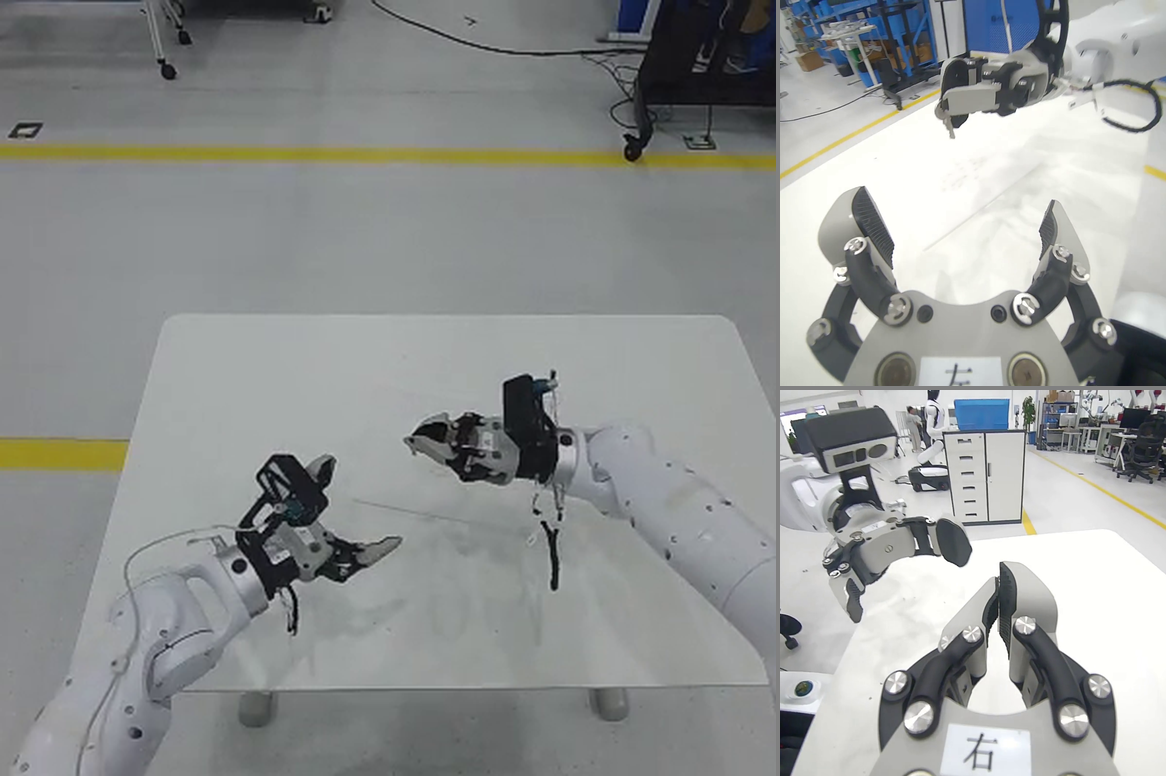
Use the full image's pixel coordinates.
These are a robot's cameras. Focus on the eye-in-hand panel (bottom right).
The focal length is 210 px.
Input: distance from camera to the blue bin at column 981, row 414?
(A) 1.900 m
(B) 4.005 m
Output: (A)
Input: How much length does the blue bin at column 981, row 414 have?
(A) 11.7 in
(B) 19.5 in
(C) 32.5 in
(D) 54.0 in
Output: (B)
